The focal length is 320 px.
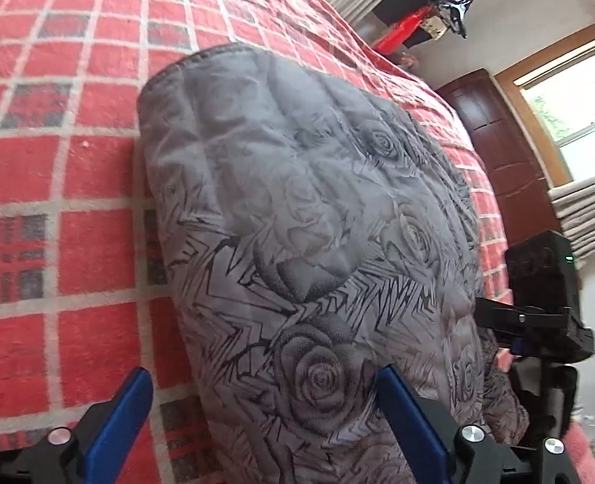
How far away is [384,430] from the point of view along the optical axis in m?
0.107

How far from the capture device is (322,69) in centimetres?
38.1

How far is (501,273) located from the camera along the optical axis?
20.40 inches

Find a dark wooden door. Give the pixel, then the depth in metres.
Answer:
(496, 149), 1.984 metres

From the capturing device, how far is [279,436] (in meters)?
0.102

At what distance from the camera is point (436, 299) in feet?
0.457

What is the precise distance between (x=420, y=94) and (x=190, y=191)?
2.295 feet

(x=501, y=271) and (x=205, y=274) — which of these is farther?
(x=501, y=271)

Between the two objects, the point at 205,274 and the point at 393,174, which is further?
the point at 393,174

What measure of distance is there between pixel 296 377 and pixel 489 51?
113.38 inches

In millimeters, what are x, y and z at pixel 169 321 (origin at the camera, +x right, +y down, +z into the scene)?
(-63, 39, 147)

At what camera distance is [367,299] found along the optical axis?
12.1 centimetres

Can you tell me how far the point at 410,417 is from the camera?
83 mm

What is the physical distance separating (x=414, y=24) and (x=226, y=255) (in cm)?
238.8

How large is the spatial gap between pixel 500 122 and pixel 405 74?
1.815 meters

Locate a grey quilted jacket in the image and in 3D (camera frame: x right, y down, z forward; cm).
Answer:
(307, 217), at (0.4, -0.9, 12.4)

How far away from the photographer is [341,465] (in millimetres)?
100

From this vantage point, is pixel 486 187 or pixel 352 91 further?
pixel 486 187

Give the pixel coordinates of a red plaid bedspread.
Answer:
(3, 133)

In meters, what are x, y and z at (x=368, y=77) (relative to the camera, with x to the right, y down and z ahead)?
(0.117, -0.263, 0.460)
